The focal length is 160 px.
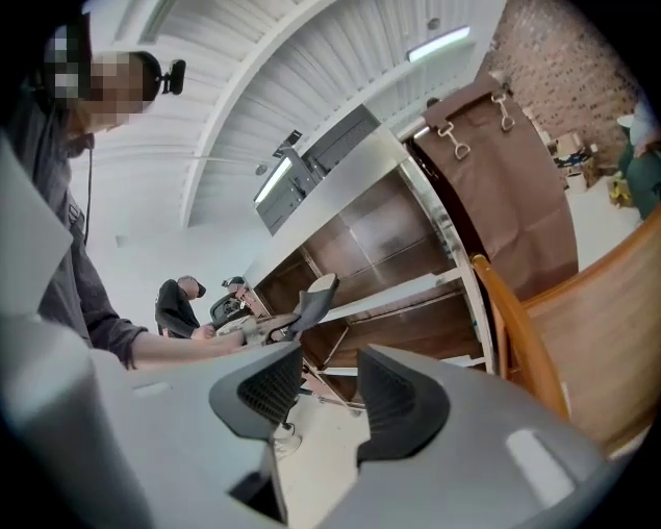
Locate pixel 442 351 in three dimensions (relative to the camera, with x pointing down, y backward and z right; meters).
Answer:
(0.295, -0.427, 0.381)

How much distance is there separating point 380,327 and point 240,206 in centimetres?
330.5

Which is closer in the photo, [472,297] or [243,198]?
[472,297]

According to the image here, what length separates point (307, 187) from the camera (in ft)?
3.268

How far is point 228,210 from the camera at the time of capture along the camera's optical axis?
2.730m

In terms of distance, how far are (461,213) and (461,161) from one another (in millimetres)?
96

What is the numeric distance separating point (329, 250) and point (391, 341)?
0.596 m

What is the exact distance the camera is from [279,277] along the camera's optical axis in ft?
2.736

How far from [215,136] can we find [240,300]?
1787 mm

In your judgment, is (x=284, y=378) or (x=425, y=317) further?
(x=425, y=317)

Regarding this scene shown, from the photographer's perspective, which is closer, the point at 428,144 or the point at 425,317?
the point at 428,144

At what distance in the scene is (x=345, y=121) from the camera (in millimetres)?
834

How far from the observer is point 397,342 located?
63.2 centimetres

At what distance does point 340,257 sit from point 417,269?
0.425 m

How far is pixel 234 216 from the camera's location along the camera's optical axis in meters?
2.811

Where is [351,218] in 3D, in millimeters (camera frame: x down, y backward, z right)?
(-239, -790, 107)

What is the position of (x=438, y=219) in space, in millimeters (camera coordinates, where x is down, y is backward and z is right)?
(-82, -245, 194)

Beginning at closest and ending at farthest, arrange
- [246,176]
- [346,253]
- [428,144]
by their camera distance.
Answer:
[428,144] → [346,253] → [246,176]

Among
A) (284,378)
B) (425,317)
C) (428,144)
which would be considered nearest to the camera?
(284,378)

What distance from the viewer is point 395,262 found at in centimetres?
75.7

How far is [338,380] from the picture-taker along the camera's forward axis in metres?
0.781

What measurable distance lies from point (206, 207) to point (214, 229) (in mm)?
417

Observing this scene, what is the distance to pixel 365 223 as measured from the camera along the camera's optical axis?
766 millimetres
